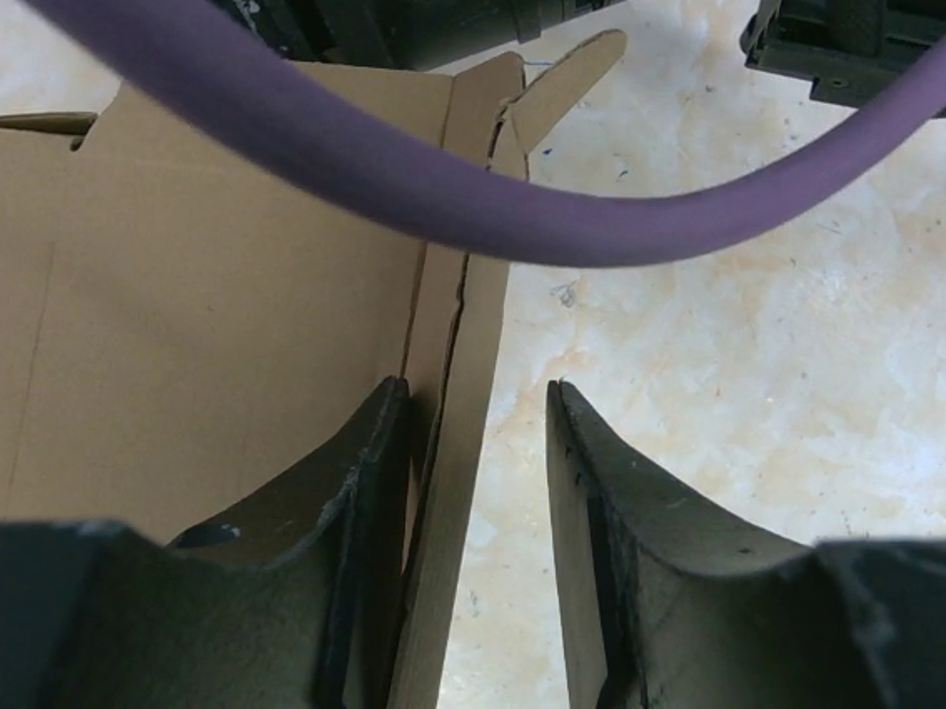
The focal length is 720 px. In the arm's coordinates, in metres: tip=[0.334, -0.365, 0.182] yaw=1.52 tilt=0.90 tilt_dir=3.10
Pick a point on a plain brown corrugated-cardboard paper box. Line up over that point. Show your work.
Plain brown corrugated-cardboard paper box: pixel (177, 312)
Where the gripper would land: (482, 402)
Gap right in the picture: about -0.074 m
Gap up in the picture: about 0.019 m
Picture right, in the arm's axes = (cos(yaw), sin(yaw)) = (cos(1.52), sin(1.52)) = (0.051, 0.999)
Picture up, in the arm's axes = (-sin(yaw), cos(yaw)) = (-0.999, 0.051)
Move = gap right * picture right + gap up * picture up = -0.074 * (0.051, 0.999) + 0.019 * (-0.999, 0.051) = (-0.023, -0.073) m
Target = tip + move = (0.334, -0.365) + (-0.023, -0.073) = (0.311, -0.438) m
Distance to move = sqrt((-0.023)^2 + (-0.073)^2) = 0.077 m
Lined up before the move (within 0.02 m)? 0.077 >= 0.02, so no
